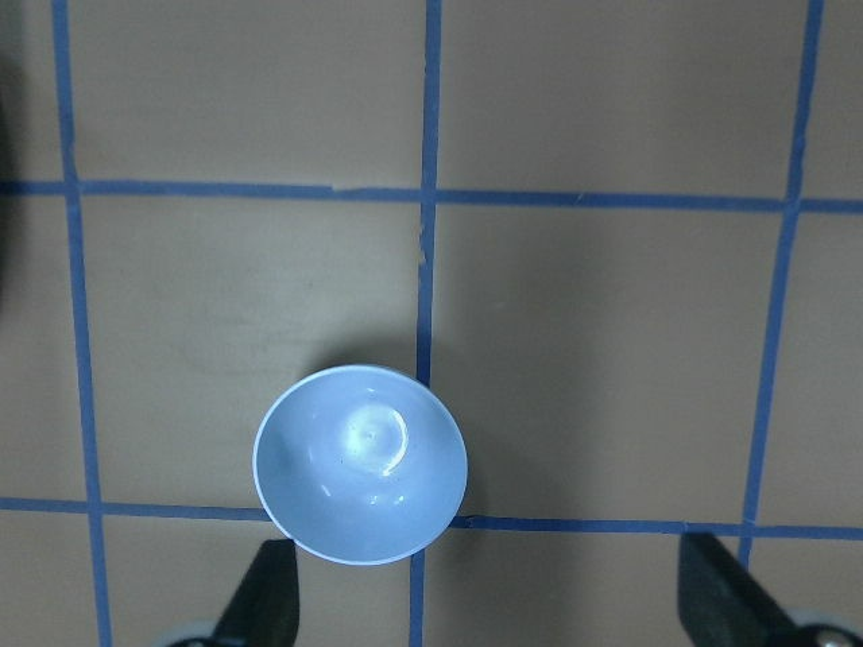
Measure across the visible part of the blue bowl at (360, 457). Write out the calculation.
Actual span ≈ 13.5 cm
Edge pixels: (286, 391), (433, 538)
Span in pixels = sqrt((433 - 286)^2 + (538 - 391)^2) = 208 px
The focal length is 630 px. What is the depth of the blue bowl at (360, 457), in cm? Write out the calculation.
Distance = focal length * actual span / span in pixels = 630 * 13.5 / 208 = 40.9 cm
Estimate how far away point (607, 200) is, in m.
0.415
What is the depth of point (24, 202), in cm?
42.2
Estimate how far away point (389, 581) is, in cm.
47.7
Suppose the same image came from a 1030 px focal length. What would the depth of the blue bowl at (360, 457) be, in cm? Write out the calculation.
Distance = focal length * actual span / span in pixels = 1030 * 13.5 / 208 = 66.9 cm
